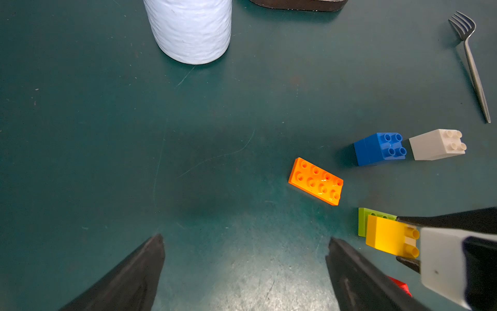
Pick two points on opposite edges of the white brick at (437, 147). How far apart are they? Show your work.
Physical span ≈ 3.6 cm
Endpoints: (434, 130), (440, 158)
Apparent span = sqrt((440 - 434)^2 + (158 - 130)^2) = 29 px
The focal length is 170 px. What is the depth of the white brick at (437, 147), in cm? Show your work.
Depth = focal length * physical span / apparent span = 170 * 3.6 / 29 = 21.1 cm
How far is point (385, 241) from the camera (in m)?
0.18
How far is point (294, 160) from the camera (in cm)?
22.0
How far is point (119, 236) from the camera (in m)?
0.17
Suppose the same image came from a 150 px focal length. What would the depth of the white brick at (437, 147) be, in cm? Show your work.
Depth = focal length * physical span / apparent span = 150 * 3.6 / 29 = 18.6 cm
